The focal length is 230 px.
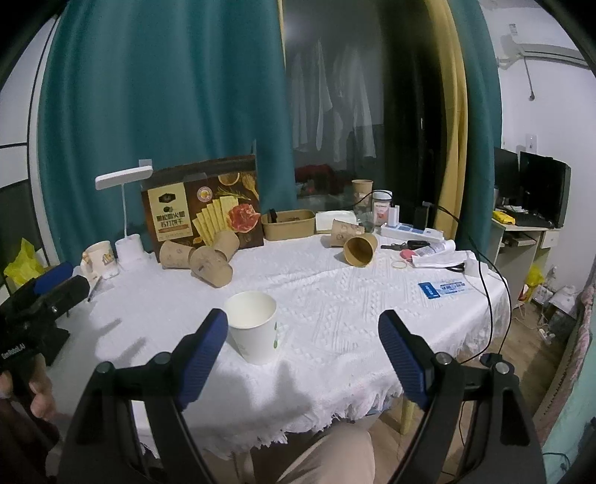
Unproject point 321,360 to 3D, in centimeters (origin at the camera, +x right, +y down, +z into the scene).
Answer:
(2.8, 15.4, 29.0)

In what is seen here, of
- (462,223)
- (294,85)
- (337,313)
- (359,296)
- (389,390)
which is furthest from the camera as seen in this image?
(294,85)

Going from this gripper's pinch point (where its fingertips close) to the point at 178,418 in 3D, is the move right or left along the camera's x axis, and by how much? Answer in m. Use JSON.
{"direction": "left", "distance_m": 0.037}

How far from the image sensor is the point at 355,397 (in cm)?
25.2

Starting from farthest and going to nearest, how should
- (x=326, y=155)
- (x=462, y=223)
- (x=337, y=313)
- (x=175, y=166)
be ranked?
1. (x=326, y=155)
2. (x=462, y=223)
3. (x=175, y=166)
4. (x=337, y=313)

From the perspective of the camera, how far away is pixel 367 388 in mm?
255

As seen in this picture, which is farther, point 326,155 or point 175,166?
point 326,155

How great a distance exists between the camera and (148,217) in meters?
0.536

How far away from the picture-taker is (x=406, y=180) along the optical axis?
1.165m

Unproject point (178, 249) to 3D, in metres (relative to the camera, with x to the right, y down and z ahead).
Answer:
(-0.318, -0.001, 0.530)

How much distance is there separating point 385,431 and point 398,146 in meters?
1.435

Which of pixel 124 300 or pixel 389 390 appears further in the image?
pixel 124 300

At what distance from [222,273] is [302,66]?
1310 millimetres

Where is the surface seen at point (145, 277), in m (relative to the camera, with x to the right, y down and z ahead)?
(-0.421, 0.076, 0.511)

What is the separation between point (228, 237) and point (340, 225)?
11.68 inches

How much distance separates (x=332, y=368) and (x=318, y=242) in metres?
0.430

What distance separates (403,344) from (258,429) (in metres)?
0.243

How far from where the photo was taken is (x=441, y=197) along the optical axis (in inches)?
34.73

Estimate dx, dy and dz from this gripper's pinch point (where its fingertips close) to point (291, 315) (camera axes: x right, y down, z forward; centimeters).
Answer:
(-1.7, 7.8, 25.2)

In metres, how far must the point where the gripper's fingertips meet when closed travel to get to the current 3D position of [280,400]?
0.182

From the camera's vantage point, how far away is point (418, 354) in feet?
0.241

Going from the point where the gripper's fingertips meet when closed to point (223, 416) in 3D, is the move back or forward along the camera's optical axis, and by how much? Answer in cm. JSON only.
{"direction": "forward", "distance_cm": 7.8}

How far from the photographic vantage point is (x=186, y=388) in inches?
2.46

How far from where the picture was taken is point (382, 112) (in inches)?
46.41

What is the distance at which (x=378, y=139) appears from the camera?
1.266 metres

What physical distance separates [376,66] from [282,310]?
1.543 metres

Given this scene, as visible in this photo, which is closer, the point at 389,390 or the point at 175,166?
the point at 389,390
